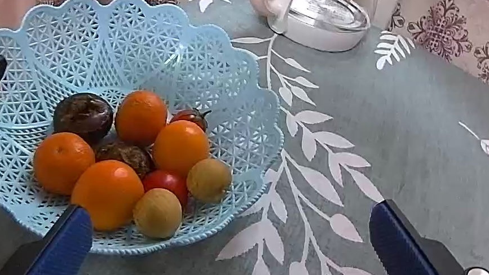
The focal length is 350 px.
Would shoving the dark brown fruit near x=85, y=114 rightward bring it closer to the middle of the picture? yes
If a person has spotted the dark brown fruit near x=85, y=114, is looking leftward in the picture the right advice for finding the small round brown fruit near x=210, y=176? no
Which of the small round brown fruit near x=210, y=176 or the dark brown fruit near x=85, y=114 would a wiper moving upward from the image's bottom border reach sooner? the small round brown fruit
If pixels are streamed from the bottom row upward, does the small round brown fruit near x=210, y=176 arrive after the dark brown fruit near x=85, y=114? no
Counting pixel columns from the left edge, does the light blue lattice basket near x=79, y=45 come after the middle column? no
